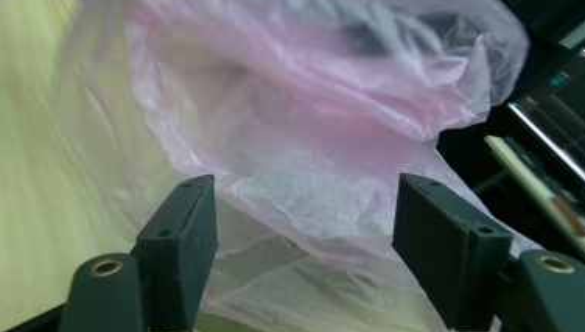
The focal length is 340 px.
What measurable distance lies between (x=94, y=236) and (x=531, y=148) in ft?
6.103

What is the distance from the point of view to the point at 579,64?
1.516 metres

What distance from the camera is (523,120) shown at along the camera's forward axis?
160.7 cm

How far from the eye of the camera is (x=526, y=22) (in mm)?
1753

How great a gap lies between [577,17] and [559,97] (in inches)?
16.95

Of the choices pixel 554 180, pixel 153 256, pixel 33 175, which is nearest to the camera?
pixel 153 256

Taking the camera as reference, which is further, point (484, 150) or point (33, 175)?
point (484, 150)

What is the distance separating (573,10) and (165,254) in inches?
87.40

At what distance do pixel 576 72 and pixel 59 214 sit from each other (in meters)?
1.947

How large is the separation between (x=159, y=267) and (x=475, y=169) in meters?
1.955

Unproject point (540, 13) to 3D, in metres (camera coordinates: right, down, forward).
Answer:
(1.214, -0.747, 1.723)

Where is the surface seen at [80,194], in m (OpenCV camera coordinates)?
(-0.188, 0.025, 0.289)

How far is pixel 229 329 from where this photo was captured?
0.271m

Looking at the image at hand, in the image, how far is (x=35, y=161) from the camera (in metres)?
0.283

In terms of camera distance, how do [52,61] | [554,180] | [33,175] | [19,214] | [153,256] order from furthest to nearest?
[554,180] → [52,61] → [33,175] → [19,214] → [153,256]

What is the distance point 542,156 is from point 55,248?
188.3 cm

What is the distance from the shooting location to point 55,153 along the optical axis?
29.8 centimetres

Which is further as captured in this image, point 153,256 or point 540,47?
point 540,47

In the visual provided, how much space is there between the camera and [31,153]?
0.285 metres

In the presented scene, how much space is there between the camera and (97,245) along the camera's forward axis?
0.270 meters

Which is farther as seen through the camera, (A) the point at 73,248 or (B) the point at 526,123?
(B) the point at 526,123

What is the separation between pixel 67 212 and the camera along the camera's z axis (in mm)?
272

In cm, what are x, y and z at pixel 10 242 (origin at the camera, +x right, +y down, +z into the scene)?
(-20.6, 5.5, 23.4)
